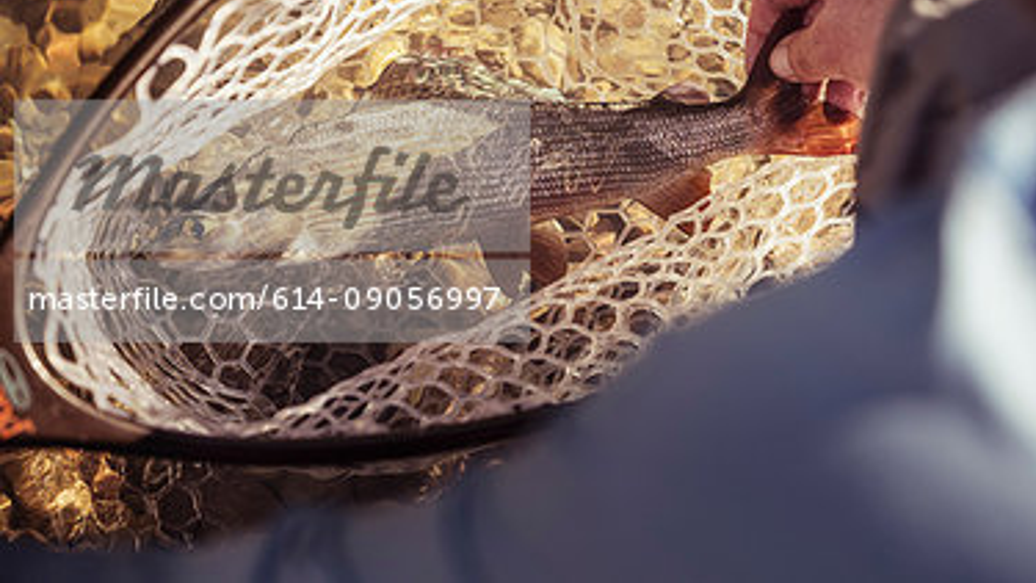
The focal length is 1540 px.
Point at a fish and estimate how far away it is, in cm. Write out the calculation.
Location: (553, 172)
Opposite edges: (122, 233), (852, 117)
Size in the image = sqrt((852 - 122)^2 + (233 - 117)^2) = 739 px
Real size: about 44.7 cm
Distance = focal length * real size / size in the image = 1540 * 44.7 / 739 = 93.2 cm
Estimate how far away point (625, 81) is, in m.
1.00
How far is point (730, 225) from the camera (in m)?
0.93
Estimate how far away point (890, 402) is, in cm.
42.7
